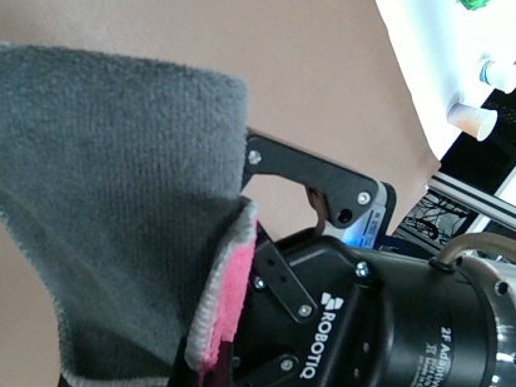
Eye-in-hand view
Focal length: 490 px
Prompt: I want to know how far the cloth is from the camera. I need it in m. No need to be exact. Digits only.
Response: 0.15

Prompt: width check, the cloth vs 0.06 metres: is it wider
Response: Yes

